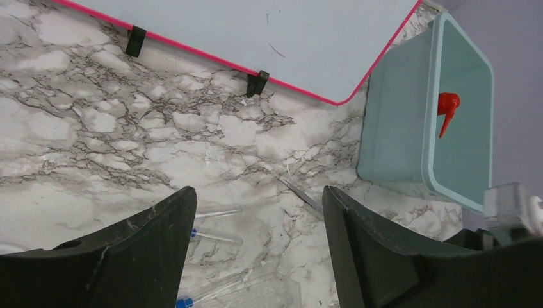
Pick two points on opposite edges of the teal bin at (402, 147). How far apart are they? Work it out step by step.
Actual size ≈ 23.3 cm
Edges: (367, 99), (492, 117)
Size in pixels = √((492 − 367)² + (117 − 99)²) = 126 px
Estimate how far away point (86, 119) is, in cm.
28.1
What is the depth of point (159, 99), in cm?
32.2
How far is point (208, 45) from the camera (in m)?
0.321
